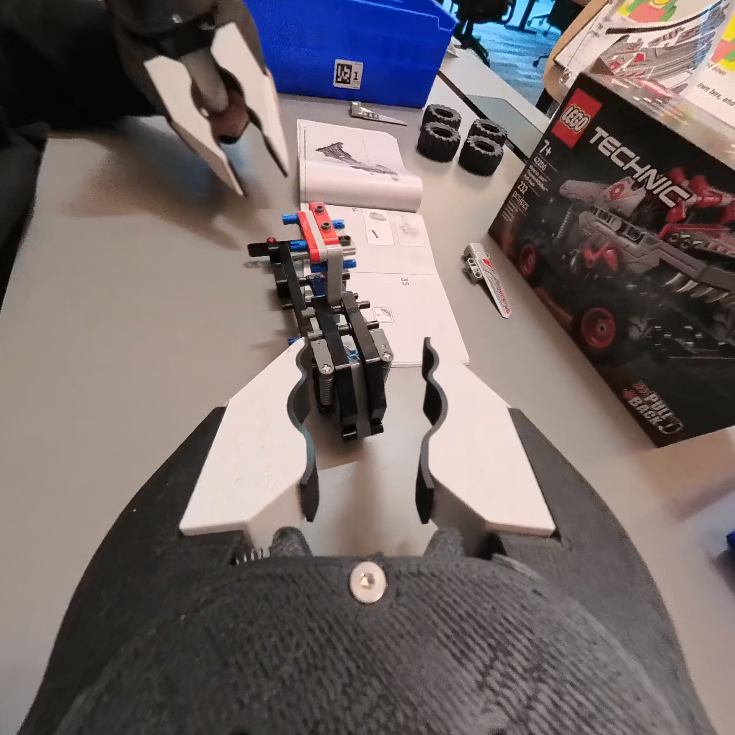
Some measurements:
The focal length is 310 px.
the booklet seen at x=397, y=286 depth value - 27.9 centimetres
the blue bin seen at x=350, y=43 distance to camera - 40.9 centimetres
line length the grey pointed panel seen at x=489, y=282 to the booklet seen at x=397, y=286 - 9.0 centimetres
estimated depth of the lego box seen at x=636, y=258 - 22.7 centimetres
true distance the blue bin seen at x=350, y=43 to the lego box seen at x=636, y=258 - 45.1 centimetres
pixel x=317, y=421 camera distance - 20.2 centimetres
